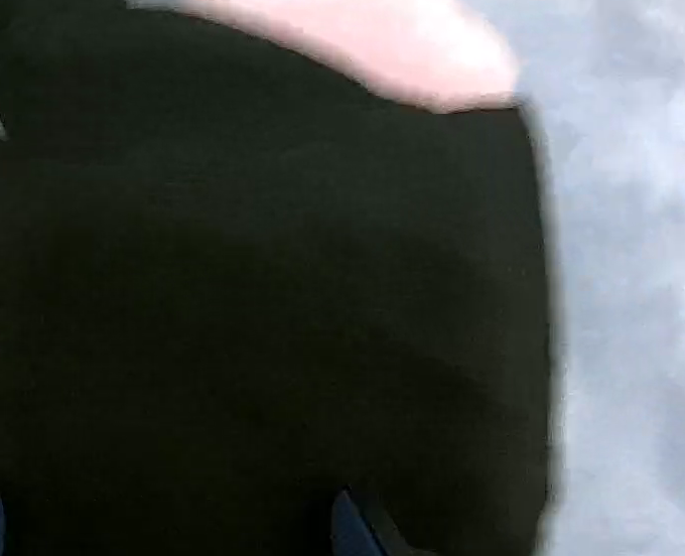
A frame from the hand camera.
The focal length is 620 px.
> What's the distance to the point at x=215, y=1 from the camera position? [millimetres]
210
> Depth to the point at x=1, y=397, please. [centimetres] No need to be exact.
13
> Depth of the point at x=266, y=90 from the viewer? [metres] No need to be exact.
0.18
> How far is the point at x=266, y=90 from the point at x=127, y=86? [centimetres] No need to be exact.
4
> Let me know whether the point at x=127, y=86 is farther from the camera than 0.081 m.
Yes
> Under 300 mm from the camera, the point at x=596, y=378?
Yes
